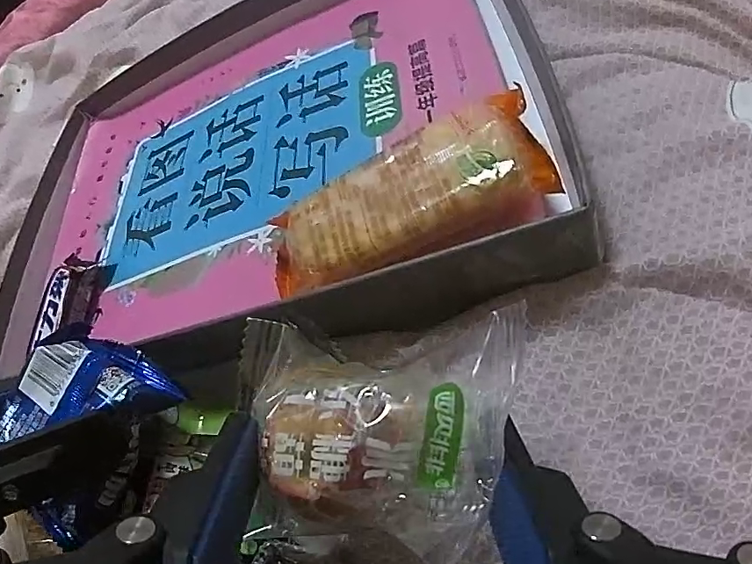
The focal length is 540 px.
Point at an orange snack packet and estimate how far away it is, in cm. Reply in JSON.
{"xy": [471, 172], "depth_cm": 15.7}
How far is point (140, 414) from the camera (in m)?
0.145
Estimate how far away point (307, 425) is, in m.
0.109
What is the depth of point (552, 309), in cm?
15.0
